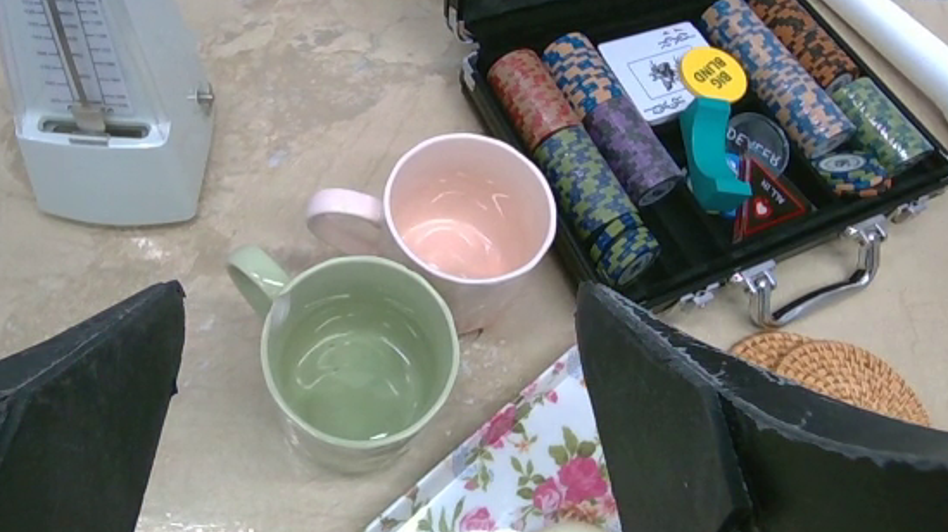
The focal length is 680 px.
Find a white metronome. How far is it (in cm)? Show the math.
Position in the image: (111, 87)
Opposite edges: (0, 47), (178, 12)
Span in pixels = sqrt((178 - 0)**2 + (47 - 12)**2) = 181 px
Physical span ~ 9.1 cm
Distance = focal length * physical span / span in pixels = 680 * 9.1 / 181 = 34.2 cm
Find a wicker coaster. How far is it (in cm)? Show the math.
Position in the image: (846, 372)
Opposite edges: (788, 352), (917, 397)
Span in pixels = sqrt((917 - 788)**2 + (397 - 352)**2) = 137 px
Physical span ~ 7.9 cm
Distance = focal length * physical span / span in pixels = 680 * 7.9 / 137 = 39.2 cm
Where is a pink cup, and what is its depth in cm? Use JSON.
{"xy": [463, 211], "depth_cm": 40.9}
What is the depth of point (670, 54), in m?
0.495
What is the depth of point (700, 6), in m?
0.517
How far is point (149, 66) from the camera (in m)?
0.339
